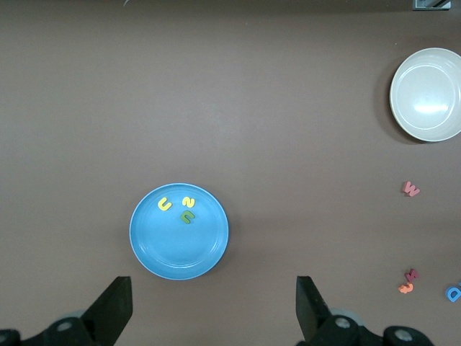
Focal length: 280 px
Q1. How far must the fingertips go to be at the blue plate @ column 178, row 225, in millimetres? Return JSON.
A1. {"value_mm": 431}

